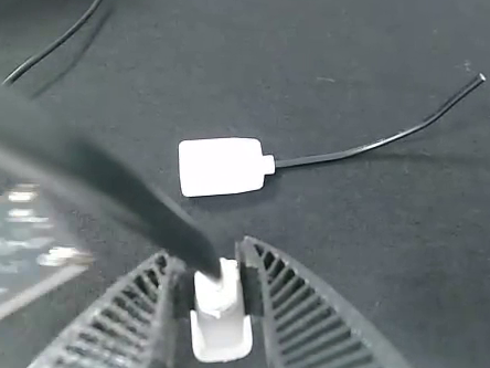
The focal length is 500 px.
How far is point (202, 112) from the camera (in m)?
0.324
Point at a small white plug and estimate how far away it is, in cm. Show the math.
Location: (225, 166)
Opposite edges: (179, 169), (274, 163)
Apparent size = √((274 - 179)² + (169 - 163)²) = 95 px
Physical size ≈ 5.5 cm
Distance from the camera = focal length · physical size / apparent size = 500 · 5.5 / 95 = 28.9 cm
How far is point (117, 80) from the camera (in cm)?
34.8
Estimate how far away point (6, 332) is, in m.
0.265
